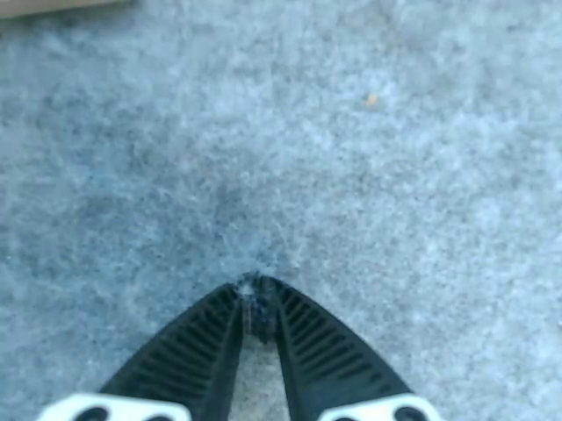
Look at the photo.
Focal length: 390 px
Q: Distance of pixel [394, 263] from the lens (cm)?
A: around 11.7 cm
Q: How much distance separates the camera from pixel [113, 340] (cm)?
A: around 12.1 cm
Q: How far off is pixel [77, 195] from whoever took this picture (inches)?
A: around 4.6 in
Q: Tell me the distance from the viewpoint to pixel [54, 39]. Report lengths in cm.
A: around 10.9 cm
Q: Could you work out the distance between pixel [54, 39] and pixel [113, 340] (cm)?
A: around 8.8 cm
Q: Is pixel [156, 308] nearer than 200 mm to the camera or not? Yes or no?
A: yes
